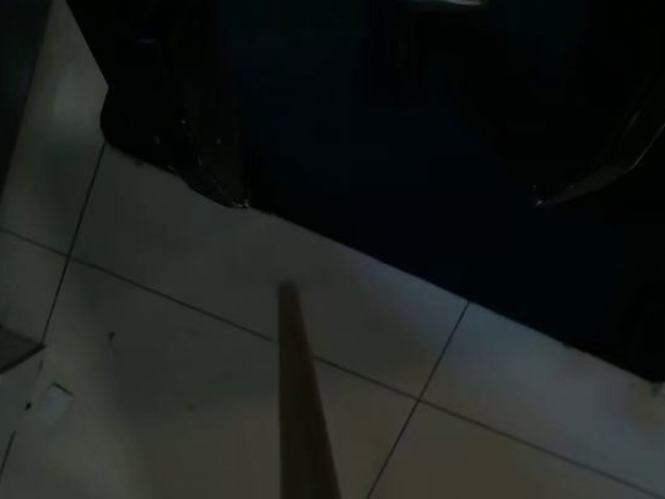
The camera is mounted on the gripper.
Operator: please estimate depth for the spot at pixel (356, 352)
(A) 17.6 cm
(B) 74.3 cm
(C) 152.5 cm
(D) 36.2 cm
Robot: (B)
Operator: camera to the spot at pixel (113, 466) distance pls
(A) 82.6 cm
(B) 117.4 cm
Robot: (A)
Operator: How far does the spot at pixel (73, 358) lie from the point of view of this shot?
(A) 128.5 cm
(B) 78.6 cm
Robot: (B)
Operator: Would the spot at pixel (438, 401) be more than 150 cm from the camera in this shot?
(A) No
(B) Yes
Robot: (A)
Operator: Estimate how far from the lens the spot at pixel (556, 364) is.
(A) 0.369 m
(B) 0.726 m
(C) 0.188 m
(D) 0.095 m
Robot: (B)
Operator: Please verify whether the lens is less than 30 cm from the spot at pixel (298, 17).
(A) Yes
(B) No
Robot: (B)
